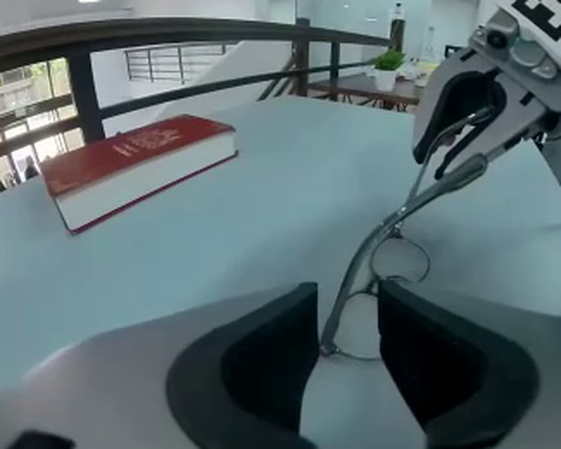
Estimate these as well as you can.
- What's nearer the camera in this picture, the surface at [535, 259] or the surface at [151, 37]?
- The surface at [535, 259]
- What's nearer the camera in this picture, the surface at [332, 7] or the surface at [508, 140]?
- The surface at [508, 140]
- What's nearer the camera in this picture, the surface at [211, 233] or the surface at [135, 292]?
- The surface at [135, 292]
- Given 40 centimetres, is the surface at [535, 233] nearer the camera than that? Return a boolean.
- True
